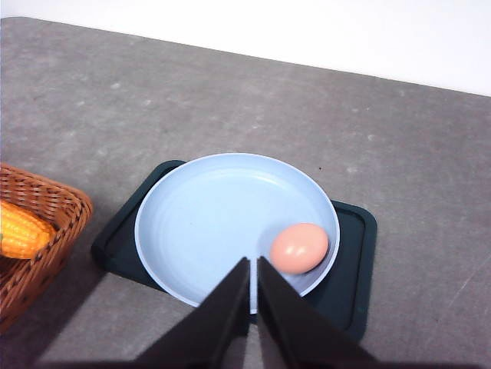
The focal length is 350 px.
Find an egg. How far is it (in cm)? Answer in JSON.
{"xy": [299, 247], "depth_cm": 31.0}
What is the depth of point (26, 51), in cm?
67.5
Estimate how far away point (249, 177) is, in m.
0.409
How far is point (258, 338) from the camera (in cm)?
29.3
